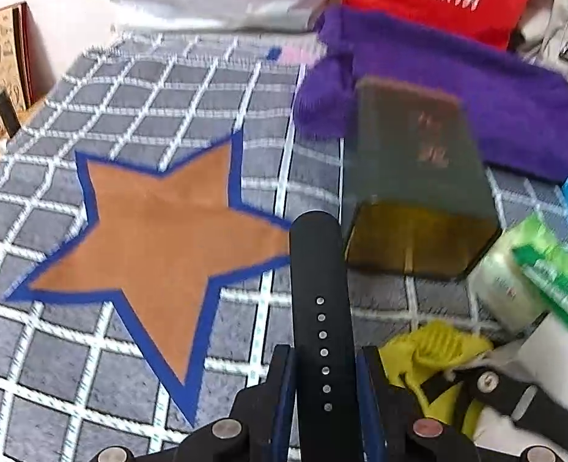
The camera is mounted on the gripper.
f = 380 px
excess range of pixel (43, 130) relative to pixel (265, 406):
18.2 cm.
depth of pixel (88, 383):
16.1 cm.
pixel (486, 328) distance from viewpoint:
19.7 cm.
